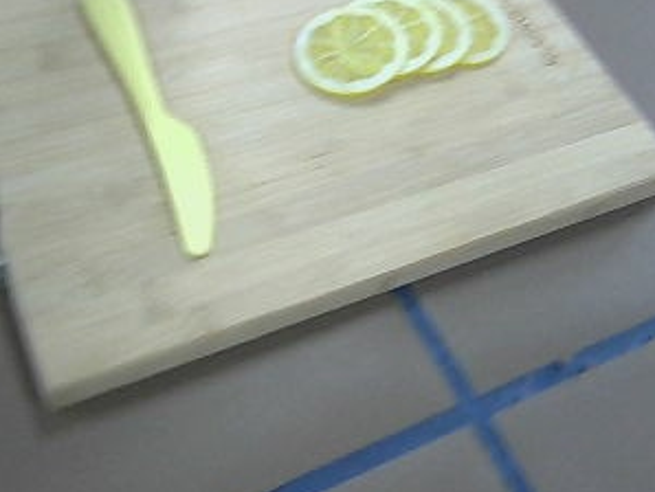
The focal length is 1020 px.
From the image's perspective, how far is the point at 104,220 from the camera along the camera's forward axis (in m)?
0.46

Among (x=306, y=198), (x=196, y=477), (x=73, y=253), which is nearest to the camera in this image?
(x=196, y=477)

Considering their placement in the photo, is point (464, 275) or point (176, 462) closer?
point (176, 462)

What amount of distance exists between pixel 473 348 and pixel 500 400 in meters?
0.03

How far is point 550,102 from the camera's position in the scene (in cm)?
54.2

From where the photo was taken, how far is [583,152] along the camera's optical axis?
526 mm

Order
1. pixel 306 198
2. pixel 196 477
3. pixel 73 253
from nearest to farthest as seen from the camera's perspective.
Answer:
pixel 196 477 → pixel 73 253 → pixel 306 198

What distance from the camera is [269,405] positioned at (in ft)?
1.43

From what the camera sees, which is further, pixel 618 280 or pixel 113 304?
pixel 618 280

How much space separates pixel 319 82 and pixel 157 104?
0.276ft

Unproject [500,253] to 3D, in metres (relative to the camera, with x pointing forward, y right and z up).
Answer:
(0.501, 0.084, -0.004)

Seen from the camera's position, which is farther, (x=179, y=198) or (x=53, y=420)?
(x=179, y=198)

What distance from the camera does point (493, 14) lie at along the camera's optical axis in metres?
0.57

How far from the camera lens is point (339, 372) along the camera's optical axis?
1.477 ft

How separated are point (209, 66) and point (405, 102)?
0.10m

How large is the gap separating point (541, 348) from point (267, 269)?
0.434 feet

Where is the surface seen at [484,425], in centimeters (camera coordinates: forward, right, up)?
(44.7, 6.8, -7.7)

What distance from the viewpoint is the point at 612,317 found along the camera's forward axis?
49.1 cm

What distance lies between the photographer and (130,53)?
1.673 ft

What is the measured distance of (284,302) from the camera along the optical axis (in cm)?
44.6

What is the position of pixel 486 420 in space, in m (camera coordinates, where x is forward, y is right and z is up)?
(0.448, 0.069, -0.076)

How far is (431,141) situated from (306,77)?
0.236ft

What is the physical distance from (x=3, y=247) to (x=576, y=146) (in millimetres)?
287
